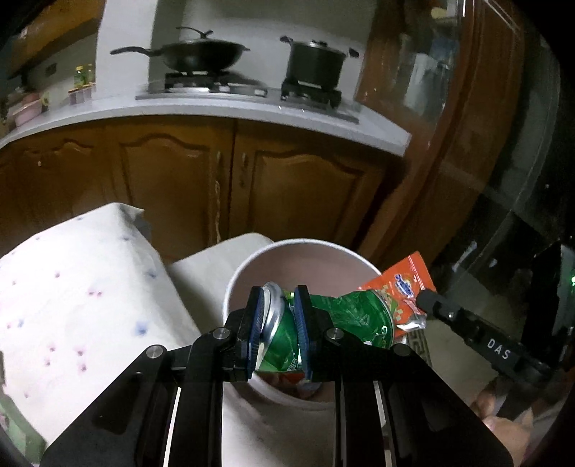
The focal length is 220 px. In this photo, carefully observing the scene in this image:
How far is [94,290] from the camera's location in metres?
0.19

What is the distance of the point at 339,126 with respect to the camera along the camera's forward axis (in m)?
0.49

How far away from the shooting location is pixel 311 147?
1.861ft

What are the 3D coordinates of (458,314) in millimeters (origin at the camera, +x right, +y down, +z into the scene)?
(144, 62, 122)

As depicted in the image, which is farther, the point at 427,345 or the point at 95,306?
the point at 427,345

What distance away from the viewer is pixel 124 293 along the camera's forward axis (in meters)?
0.20

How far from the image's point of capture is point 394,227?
60.8 centimetres

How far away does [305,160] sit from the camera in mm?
592

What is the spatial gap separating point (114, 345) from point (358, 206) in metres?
0.71

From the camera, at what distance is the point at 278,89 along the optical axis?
785 millimetres

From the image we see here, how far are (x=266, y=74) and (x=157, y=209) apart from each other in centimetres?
79.0

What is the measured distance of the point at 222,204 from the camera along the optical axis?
0.70 m

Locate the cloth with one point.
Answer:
(72, 287)

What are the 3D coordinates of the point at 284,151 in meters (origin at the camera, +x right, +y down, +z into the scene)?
(0.018, -0.233, 0.578)

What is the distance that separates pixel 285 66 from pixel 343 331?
1.12 m

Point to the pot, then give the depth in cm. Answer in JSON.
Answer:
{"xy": [314, 62], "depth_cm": 58.0}

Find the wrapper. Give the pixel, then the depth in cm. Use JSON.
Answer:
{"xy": [402, 287], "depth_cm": 17.0}

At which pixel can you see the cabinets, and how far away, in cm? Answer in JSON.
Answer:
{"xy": [179, 187], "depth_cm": 65.0}

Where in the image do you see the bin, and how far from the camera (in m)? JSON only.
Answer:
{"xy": [251, 262], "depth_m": 0.245}

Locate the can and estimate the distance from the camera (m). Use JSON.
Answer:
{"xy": [344, 316], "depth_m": 0.125}

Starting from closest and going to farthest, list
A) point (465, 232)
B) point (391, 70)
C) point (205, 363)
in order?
point (205, 363) → point (391, 70) → point (465, 232)

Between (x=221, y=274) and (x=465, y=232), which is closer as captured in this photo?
(x=221, y=274)

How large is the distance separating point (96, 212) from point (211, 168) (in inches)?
15.00
